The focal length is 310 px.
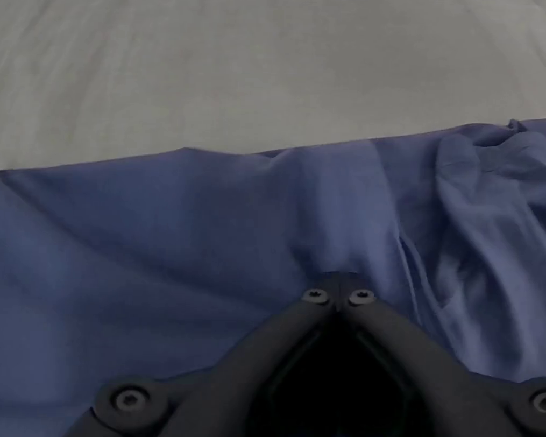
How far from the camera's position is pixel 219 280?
12.8cm

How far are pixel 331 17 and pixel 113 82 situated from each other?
0.596ft

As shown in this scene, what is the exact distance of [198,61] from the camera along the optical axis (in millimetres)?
187

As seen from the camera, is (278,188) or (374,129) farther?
(374,129)

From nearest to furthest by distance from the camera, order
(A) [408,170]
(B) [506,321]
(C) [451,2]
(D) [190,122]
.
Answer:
(B) [506,321], (A) [408,170], (D) [190,122], (C) [451,2]

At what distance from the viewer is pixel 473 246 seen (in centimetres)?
12.1

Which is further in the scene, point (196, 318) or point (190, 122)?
point (190, 122)

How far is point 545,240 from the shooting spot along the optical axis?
0.11 m

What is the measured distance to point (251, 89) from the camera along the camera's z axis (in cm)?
17.9

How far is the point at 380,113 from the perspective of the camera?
6.93 inches

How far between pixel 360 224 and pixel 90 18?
0.28 meters

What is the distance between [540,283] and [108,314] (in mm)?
199

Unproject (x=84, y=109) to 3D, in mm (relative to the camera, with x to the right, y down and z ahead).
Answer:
(-125, -60, 167)

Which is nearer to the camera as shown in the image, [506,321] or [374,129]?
[506,321]

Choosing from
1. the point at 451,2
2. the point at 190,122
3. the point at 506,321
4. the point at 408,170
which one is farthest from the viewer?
the point at 451,2

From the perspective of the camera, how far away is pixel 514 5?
0.868 ft

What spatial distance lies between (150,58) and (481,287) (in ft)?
0.80

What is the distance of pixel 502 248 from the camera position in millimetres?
119

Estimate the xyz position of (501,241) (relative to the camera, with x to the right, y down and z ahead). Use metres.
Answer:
(0.107, 0.017, 0.120)

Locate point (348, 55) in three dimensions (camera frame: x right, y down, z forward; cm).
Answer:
(5.3, -12.0, 19.7)

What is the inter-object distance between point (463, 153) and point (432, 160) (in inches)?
0.79

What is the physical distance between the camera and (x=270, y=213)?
13.0 centimetres

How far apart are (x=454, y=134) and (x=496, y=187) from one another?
4.3 centimetres
